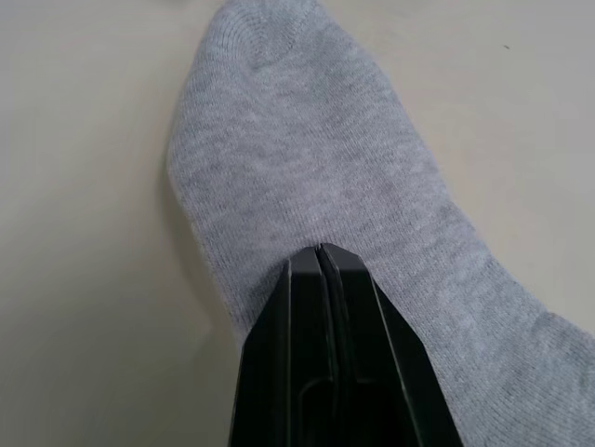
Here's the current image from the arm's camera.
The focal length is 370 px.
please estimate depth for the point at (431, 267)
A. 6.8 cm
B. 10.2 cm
B
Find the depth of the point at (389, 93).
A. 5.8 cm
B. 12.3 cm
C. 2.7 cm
B
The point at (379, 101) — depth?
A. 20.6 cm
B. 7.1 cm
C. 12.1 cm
C
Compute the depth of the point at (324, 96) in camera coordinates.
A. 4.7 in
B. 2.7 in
A
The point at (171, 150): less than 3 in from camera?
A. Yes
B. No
B
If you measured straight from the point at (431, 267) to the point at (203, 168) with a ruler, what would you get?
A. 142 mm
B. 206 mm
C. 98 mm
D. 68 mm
D
